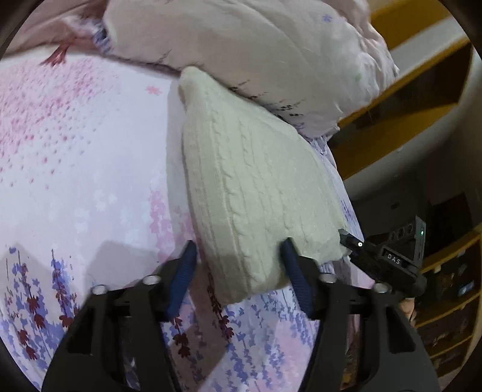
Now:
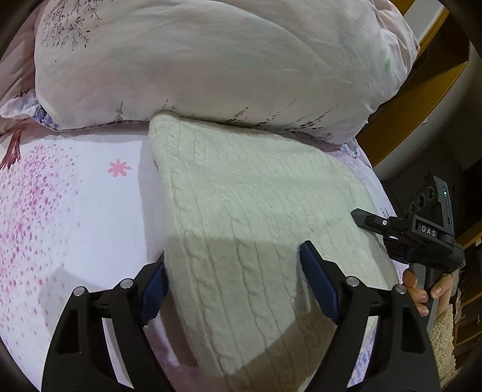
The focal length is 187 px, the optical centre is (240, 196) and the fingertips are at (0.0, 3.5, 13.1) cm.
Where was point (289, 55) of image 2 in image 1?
[285, 53]
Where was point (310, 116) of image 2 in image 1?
[290, 100]
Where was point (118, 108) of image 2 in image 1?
[165, 52]
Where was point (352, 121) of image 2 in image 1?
[323, 116]
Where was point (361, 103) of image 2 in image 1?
[332, 101]
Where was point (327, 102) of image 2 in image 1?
[305, 92]
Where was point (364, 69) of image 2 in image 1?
[336, 75]
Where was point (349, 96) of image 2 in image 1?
[323, 93]
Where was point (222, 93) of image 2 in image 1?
[237, 65]
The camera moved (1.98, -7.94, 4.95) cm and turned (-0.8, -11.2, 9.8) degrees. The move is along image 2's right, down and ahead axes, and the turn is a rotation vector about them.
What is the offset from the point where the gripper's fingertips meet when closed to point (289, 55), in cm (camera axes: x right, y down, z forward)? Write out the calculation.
Same point in image 1: (285, 53)
Lens distortion: too large to triangulate
Estimated depth ≈ 11.6 cm
Right of the camera ≈ 4.0 cm
Down from the camera ≈ -11.4 cm
From the fingertips = (right, down, depth) - fingertips = (4.0, -11.4, 11.6) - (0.0, 3.5, 13.1) = (4.0, -14.9, -1.5) cm
Between the fingers? no
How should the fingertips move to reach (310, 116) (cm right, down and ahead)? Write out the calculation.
Same point in image 1: (290, 100)
Lens distortion: too large to triangulate
Estimated depth ≈ 19.7 cm
Right of the camera ≈ 8.5 cm
Down from the camera ≈ -9.6 cm
From the fingertips = (right, down, depth) - fingertips = (8.5, -9.6, 19.7) - (0.0, 3.5, 13.1) = (8.5, -13.1, 6.6) cm
Between the fingers? no
